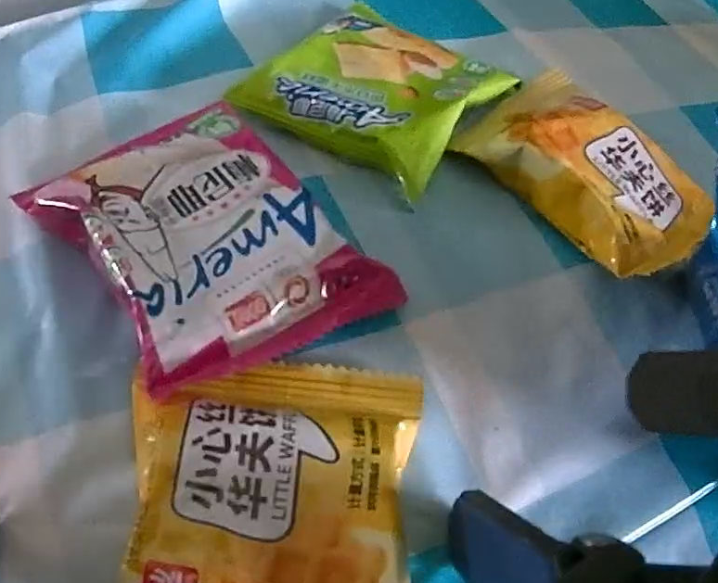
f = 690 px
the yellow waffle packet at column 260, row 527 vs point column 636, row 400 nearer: The yellow waffle packet at column 260, row 527
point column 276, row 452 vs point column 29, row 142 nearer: Point column 276, row 452
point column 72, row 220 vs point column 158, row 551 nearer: Point column 158, row 551
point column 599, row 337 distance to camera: 190 mm
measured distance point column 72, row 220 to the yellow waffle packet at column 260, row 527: 94 mm
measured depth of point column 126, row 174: 178 mm
